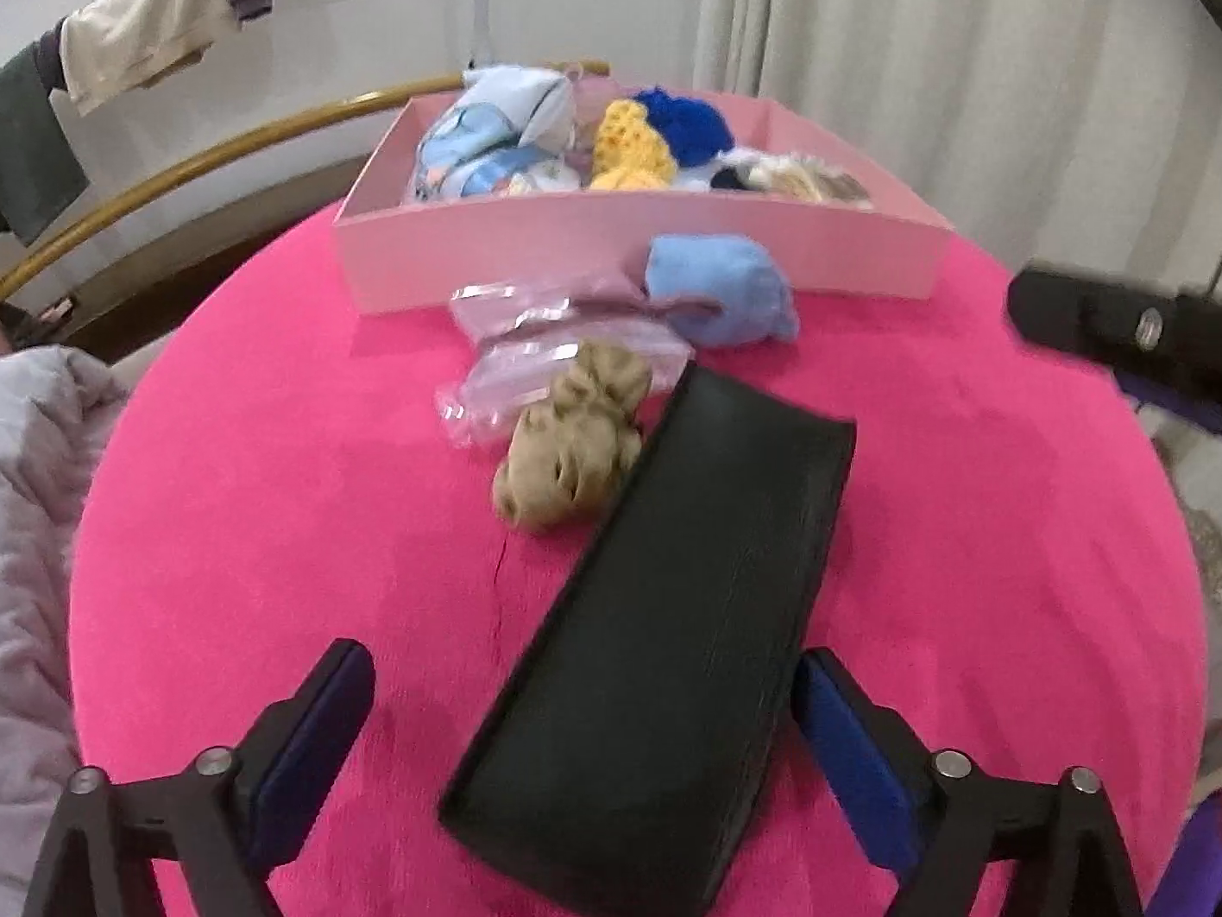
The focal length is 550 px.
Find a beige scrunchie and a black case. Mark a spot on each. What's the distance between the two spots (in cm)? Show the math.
Beige scrunchie: at (576, 444), depth ~ 12.8 cm
Black case: at (609, 774), depth ~ 9.0 cm
Difference across the image ~ 6.2 cm
Depth difference = 12.8 - 9.0 = 3.8 cm
Straight-line distance = sqrt(difference across the image**2 + depth difference**2) = sqrt(6.2**2 + 3.8**2) = 7.3 cm
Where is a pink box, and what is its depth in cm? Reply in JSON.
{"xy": [407, 256], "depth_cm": 17.1}
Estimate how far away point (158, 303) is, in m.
0.95
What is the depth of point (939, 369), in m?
0.18
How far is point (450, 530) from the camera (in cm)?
13.8
